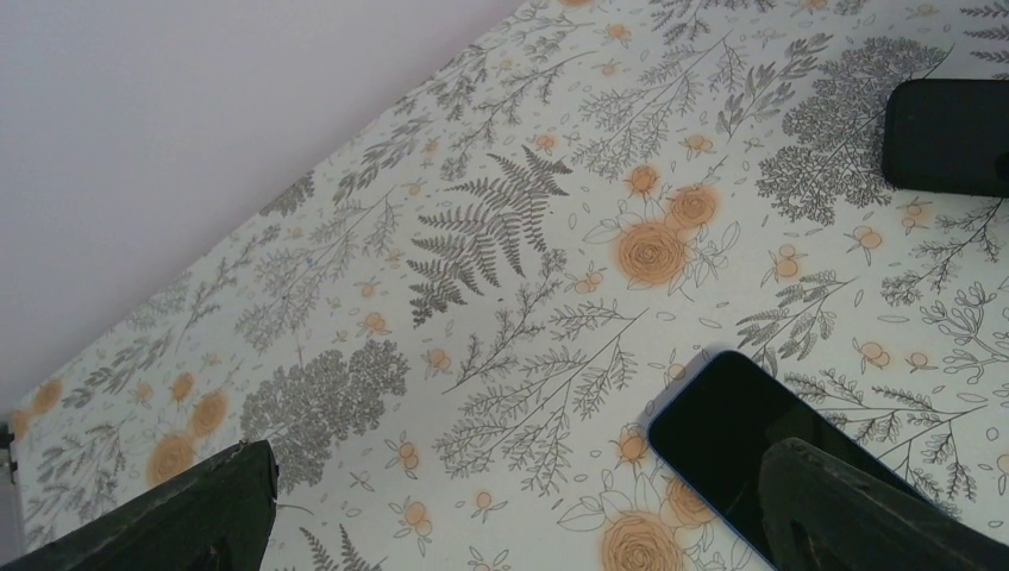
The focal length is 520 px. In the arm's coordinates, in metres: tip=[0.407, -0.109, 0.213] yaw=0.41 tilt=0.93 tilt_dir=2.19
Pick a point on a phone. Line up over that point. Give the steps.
Phone: pixel (947, 113)
Where the gripper would land: (623, 517)
Offset right in the image ~ 0.210 m
Offset up in the image ~ 0.212 m
Image right, in the arm's axes = (cos(yaw), sin(yaw)) = (cos(0.41), sin(0.41)) = (0.917, 0.399)
Image up, in the arm's axes = (-sin(yaw), cos(yaw)) = (-0.399, 0.917)
Move = offset right * image right + offset up * image up = 0.210 * (0.917, 0.399) + 0.212 * (-0.399, 0.917) = (0.108, 0.278) m
Target = tip + move = (0.407, -0.109) + (0.108, 0.278) = (0.515, 0.169) m
Distance to move = sqrt(0.108**2 + 0.278**2) = 0.298 m
Lined up before moving (within 0.02 m)? 0.298 >= 0.02, so no
